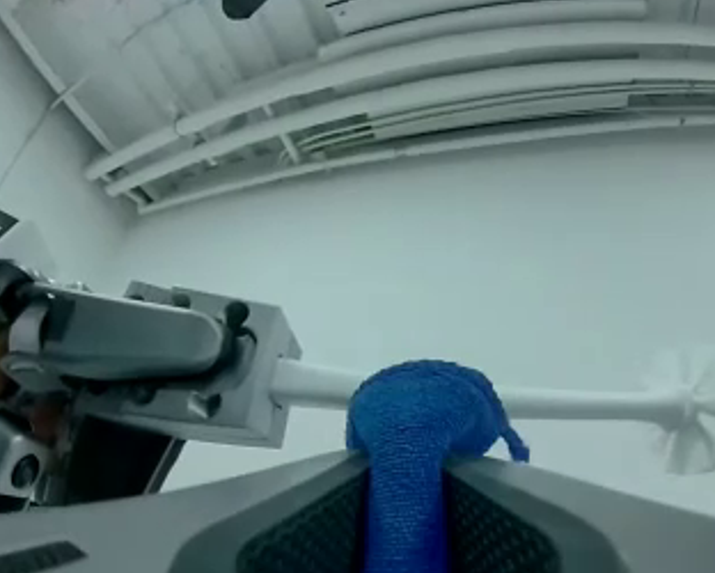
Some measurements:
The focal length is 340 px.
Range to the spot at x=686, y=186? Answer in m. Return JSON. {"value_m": 1.00}
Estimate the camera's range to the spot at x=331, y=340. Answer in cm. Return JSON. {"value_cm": 124}
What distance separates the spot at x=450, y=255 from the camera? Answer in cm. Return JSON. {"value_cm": 125}
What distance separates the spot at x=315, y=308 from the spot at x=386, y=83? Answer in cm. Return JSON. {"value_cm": 105}
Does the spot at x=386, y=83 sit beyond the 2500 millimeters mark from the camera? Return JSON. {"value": false}
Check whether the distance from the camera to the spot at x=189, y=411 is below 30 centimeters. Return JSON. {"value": true}
